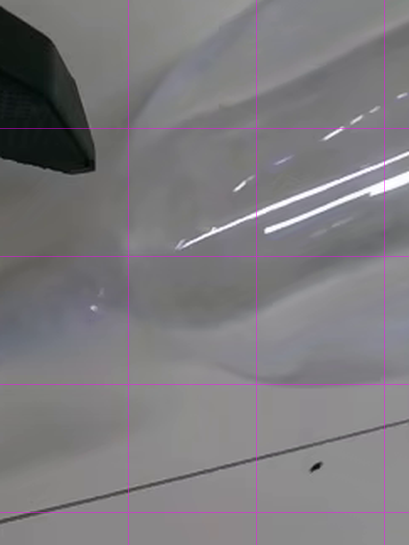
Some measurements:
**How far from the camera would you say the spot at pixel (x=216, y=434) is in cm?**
18.7cm.

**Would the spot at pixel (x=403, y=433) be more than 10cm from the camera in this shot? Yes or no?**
Yes.

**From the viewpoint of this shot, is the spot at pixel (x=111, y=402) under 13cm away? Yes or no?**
No.

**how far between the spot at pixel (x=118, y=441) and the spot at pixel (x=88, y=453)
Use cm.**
0.9cm.

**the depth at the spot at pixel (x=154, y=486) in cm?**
19.1cm.

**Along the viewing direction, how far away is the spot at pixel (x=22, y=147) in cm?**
8.8cm.

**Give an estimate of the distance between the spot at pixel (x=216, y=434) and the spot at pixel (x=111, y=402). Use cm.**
3.3cm.

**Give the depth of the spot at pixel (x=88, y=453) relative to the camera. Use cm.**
18.2cm.

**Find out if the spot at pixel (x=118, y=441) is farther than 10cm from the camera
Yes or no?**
Yes.

